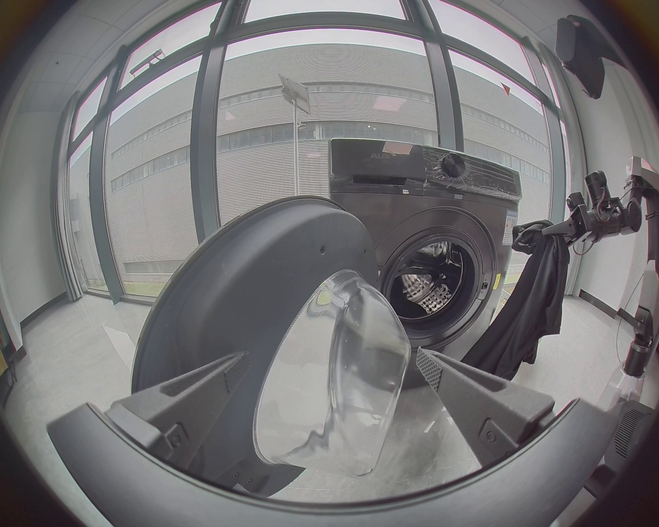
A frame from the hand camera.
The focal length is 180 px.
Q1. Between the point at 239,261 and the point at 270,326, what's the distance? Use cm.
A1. 5.3 cm

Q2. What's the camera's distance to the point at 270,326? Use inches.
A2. 4.8 in

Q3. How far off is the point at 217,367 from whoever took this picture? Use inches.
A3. 2.7 in

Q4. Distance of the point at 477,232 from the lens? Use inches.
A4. 16.0 in

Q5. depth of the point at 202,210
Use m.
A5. 0.877 m

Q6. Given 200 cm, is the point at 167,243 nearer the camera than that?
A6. Yes

